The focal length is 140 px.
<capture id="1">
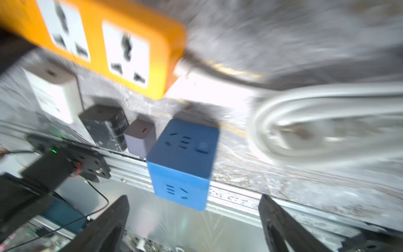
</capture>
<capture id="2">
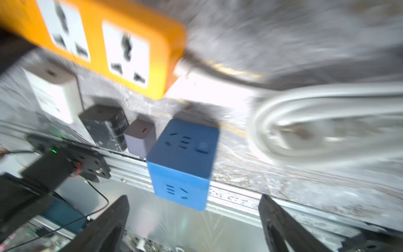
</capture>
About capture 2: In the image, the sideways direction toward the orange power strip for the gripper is left.
